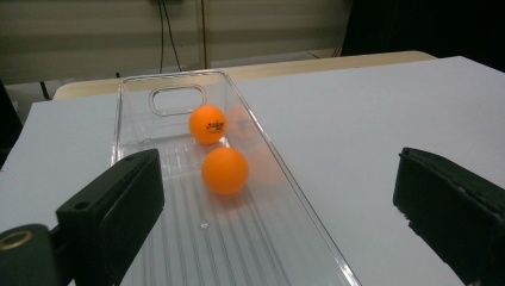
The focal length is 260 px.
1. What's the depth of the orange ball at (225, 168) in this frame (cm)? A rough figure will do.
The distance between the lens and the orange ball at (225, 168) is 21 cm.
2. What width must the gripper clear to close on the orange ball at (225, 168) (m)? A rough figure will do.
Side to side, the width of the orange ball at (225, 168) is about 0.04 m.
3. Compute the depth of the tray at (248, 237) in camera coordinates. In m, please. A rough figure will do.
From the viewpoint of this photo, the tray at (248, 237) is 0.20 m away.
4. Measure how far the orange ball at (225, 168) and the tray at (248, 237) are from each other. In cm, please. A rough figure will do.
The distance from the orange ball at (225, 168) to the tray at (248, 237) is 6 cm.
